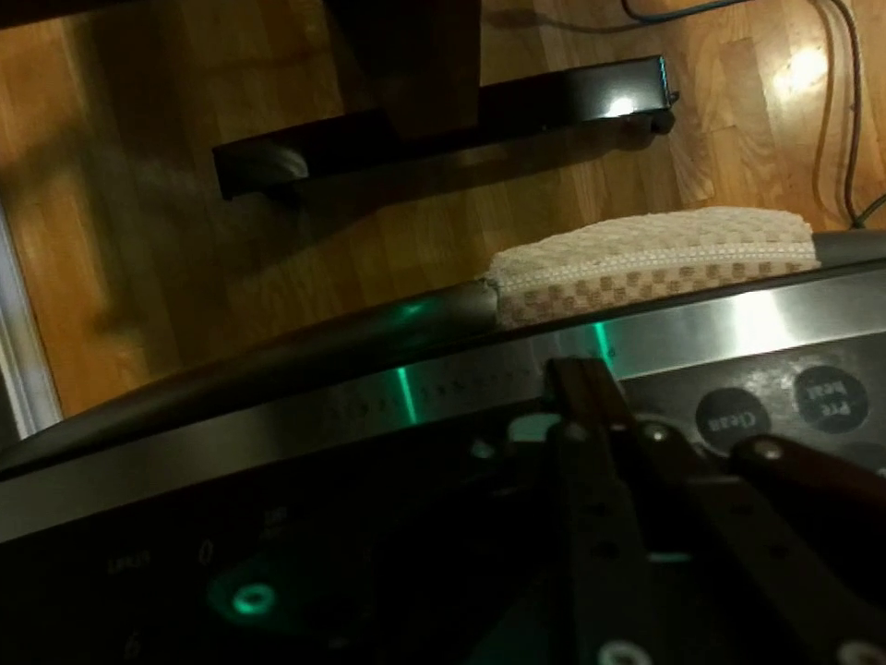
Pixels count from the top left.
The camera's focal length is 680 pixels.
I'm curious how wide the Pre heat button near [832, 398] is. Tell me briefly. Answer: roughly 0.018 metres
which is deeper the Clean button near [733, 419] or the towel near [656, 263]
Tell me briefly. Answer: I'd go with the towel.
